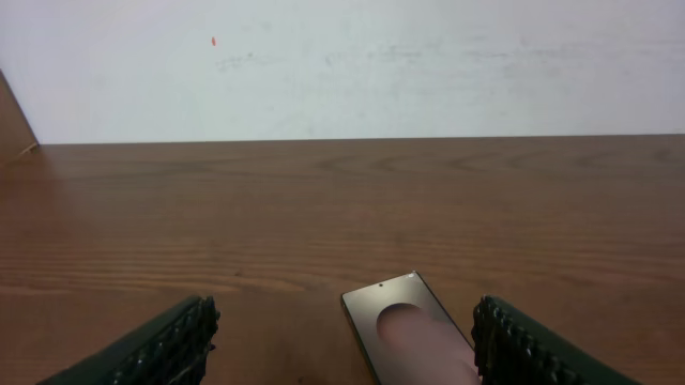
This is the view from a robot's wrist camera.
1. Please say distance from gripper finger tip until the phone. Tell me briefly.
19 centimeters in a straight line.
